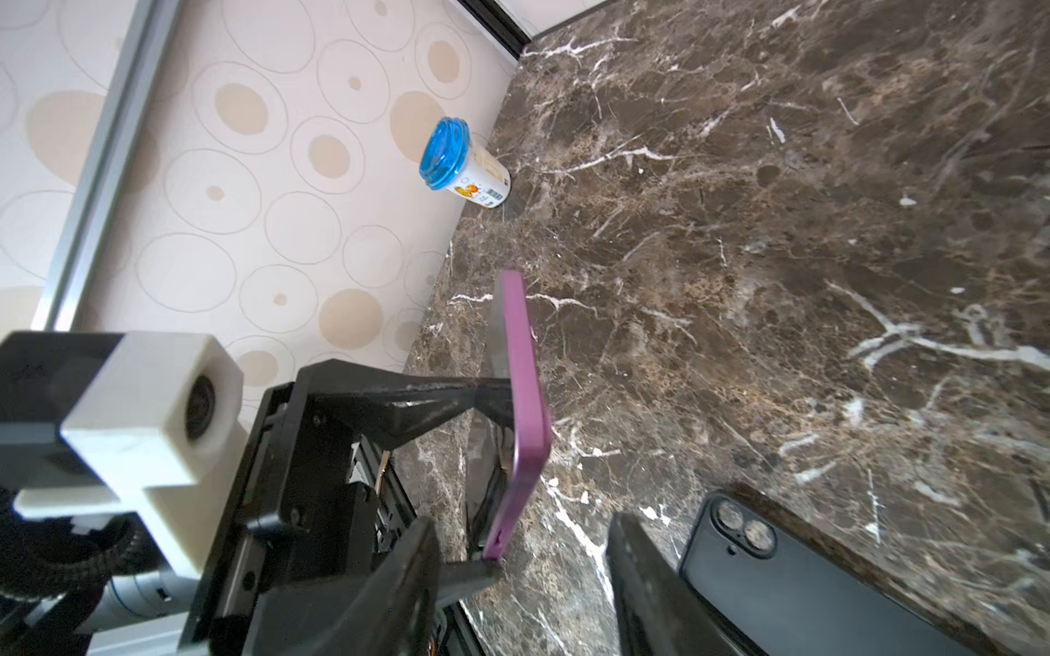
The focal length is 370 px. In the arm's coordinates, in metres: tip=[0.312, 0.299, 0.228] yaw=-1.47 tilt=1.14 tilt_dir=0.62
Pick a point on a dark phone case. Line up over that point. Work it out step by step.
Dark phone case: pixel (785, 595)
Spot straight below the gripper: (770, 518)
Error right in the image ≈ -0.005 m, ignoring height (the point only appears right of the landing spot because of the viewpoint)
Error up in the image ≈ -0.038 m
Image right, in the arm's axes = (cos(yaw), sin(yaw)) = (cos(-1.47), sin(-1.47)) = (0.101, -0.995)
Image up, in the arm's axes = (-sin(yaw), cos(yaw)) = (0.995, 0.101)
Move = error right * image right + error up * image up = -0.005 * (0.101, -0.995) + (-0.038) * (0.995, 0.101) = (-0.038, 0.001) m
Goal = tip + move = (0.312, 0.299) + (-0.038, 0.001) = (0.274, 0.300) m
Distance to move = sqrt((-0.038)^2 + 0.001^2) = 0.038 m
Lined up before moving (within 0.02 m)? 0.038 >= 0.02, so no
